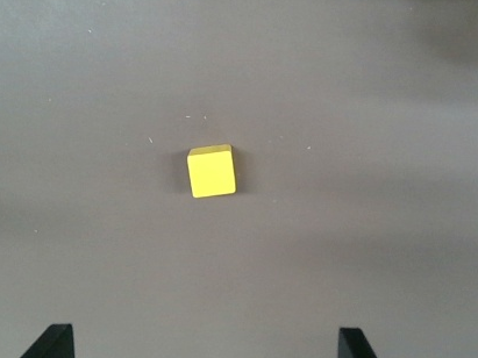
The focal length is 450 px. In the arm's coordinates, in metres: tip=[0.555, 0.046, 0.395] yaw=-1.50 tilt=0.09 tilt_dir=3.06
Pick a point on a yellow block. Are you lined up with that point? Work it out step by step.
Yellow block: at (209, 162)
Going straight down, the gripper lands at: (231, 164)
Offset right in the image ≈ -0.024 m
Offset up in the image ≈ 0.003 m
Image right, in the arm's axes = (cos(yaw), sin(yaw)) = (cos(-1.50), sin(-1.50)) = (0.071, -0.997)
Image up, in the arm's axes = (-sin(yaw), cos(yaw)) = (0.997, 0.071)
Move = offset right * image right + offset up * image up = -0.024 * (0.071, -0.997) + 0.003 * (0.997, 0.071) = (0.001, 0.024) m
Target = tip + move = (0.555, 0.046) + (0.001, 0.024) = (0.556, 0.070) m
Distance to move = sqrt(0.001^2 + 0.024^2) = 0.024 m
Lined up (within 0.02 m)? 0.024 >= 0.02, so no
